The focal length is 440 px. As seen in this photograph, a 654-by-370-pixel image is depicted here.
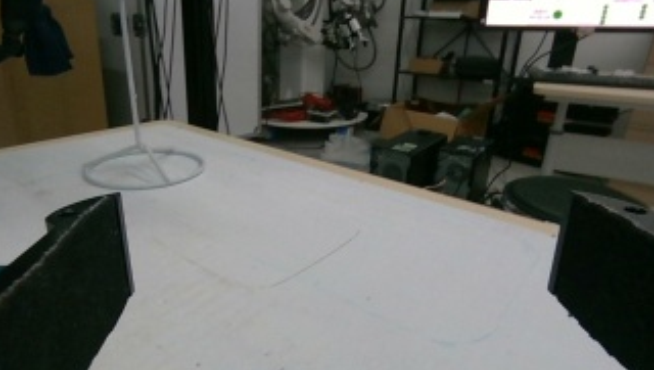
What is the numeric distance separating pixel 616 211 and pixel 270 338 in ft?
0.694

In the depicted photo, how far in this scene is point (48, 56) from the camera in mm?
419

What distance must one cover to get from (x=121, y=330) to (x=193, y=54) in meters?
1.364

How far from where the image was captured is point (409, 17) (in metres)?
3.215

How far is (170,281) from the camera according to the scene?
302 mm

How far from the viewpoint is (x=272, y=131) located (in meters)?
3.350

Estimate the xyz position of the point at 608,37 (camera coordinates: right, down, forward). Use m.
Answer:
(1.568, -0.825, 2.617)

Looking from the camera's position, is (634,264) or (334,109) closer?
(634,264)

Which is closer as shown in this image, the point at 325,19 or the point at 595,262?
the point at 595,262

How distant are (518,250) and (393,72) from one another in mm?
3454

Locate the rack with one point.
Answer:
[131,70]

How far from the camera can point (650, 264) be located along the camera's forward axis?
7.2 cm

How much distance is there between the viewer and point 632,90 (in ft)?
4.268

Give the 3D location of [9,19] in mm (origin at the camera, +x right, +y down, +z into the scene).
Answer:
(-224, -117, 295)

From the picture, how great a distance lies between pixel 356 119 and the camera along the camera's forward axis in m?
3.433

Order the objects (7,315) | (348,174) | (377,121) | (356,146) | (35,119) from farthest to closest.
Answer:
(377,121) → (356,146) → (35,119) → (348,174) → (7,315)

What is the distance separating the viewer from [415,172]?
1.798 meters

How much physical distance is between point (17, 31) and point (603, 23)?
1.680 m
